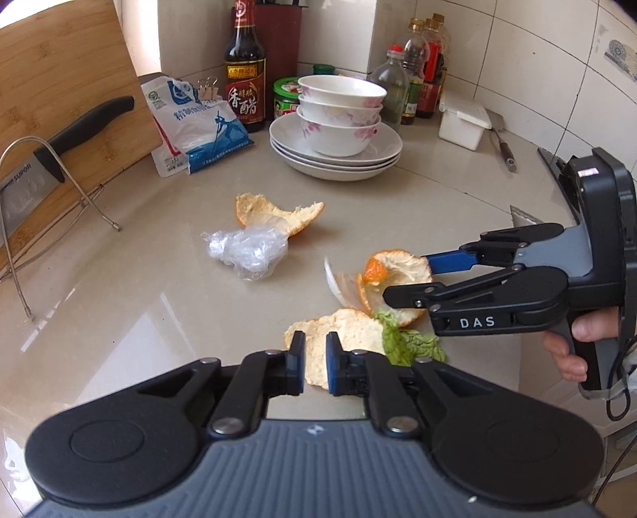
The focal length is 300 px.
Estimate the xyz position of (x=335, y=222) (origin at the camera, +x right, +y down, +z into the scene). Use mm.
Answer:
(21, -48, 312)

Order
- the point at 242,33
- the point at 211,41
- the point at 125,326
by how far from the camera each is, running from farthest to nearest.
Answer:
the point at 211,41 → the point at 242,33 → the point at 125,326

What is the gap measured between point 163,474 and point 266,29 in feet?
1.792

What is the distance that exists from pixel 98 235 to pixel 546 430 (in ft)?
1.264

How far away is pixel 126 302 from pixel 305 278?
0.162 meters

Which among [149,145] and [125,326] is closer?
[125,326]

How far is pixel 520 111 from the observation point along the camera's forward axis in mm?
653

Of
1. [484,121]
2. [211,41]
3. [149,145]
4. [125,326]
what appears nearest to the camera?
[125,326]

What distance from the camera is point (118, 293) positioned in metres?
0.226

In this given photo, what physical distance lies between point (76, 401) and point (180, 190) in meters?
0.269

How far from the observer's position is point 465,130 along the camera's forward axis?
1.603ft

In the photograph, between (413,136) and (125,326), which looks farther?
(413,136)

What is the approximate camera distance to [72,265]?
24.0 centimetres

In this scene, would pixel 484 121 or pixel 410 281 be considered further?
pixel 484 121

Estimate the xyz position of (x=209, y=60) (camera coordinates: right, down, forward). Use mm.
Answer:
(-190, -372, 412)

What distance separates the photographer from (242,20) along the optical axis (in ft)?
1.050

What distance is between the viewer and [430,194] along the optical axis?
14.62 inches

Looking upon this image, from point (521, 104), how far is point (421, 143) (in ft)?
1.724

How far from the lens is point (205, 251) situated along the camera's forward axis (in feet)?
0.884

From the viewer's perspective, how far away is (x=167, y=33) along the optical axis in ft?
0.997

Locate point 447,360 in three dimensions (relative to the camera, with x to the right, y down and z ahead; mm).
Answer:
(105, 73, 213)

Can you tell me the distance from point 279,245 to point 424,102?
56.0 centimetres

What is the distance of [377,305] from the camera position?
22.4 cm
